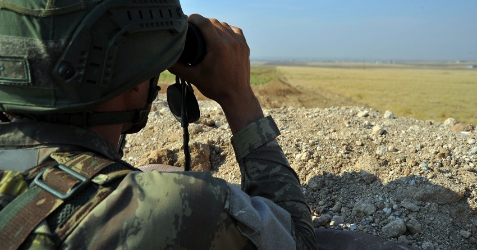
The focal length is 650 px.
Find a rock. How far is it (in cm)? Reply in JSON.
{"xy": [432, 191], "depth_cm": 179.6}
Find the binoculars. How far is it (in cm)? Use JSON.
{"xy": [193, 46], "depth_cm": 124.2}
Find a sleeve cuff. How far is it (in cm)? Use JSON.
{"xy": [254, 136], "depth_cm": 128.5}
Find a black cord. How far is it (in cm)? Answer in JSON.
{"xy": [185, 126], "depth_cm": 139.2}
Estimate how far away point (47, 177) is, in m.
1.024
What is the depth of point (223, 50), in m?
1.255
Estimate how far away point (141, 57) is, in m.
1.146
